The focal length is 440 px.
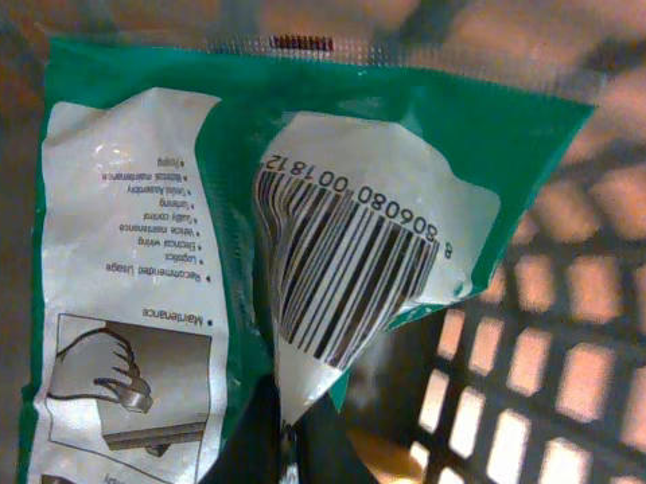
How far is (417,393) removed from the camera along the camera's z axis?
0.204m

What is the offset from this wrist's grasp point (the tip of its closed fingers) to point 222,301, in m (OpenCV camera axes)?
(-0.024, -0.015, 0.041)

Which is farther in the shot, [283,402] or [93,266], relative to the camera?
[93,266]

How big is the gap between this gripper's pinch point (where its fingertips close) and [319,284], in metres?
0.026

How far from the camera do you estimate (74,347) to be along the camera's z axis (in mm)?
137

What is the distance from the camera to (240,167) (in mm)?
137

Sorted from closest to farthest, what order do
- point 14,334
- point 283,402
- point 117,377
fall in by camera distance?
point 283,402
point 117,377
point 14,334

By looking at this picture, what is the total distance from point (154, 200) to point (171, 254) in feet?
0.061

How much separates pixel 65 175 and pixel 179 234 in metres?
0.046

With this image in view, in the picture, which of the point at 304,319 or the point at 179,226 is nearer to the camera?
the point at 304,319

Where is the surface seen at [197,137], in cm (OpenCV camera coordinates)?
(-4.1, -3.4, 14.0)

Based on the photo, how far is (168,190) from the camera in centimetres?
13.9

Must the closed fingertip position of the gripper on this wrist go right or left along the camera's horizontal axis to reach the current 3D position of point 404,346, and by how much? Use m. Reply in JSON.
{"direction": "right", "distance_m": 0.045}

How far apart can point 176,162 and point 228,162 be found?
1.7cm

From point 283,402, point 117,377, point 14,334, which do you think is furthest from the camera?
point 14,334

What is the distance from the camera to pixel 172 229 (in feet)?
0.450

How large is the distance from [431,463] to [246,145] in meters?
0.153

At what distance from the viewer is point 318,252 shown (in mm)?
100

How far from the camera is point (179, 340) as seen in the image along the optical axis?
0.136 metres

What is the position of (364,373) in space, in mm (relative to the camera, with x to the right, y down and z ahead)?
(19, 62, 209)

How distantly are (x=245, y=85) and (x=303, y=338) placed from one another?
0.091m

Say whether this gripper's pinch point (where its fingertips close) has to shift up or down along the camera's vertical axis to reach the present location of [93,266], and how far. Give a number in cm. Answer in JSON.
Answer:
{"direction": "up", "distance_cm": 2.6}

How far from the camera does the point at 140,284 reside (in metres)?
0.136

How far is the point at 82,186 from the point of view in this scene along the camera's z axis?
141 millimetres

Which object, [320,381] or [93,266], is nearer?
[320,381]

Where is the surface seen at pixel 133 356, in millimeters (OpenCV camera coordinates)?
(-61, 37, 136)
